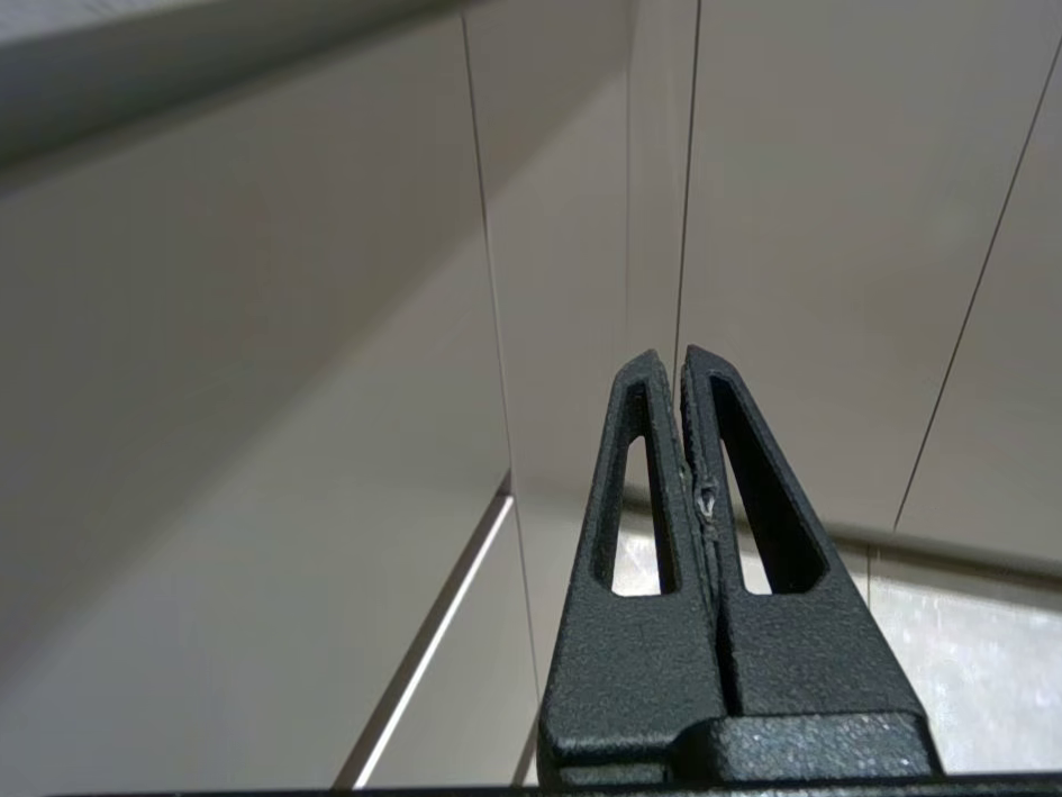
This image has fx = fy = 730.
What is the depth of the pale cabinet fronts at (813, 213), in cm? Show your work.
Actual span ≈ 32.3 cm
Edges: (687, 170), (981, 270)
Apparent span = √((981 - 687)² + (270 - 170)²) = 311 px
Distance = focal length × actual span / apparent span = 730 × 32.3 / 311 = 75.8 cm
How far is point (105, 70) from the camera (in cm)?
20.0
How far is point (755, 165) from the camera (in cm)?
75.2
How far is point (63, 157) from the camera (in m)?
0.194
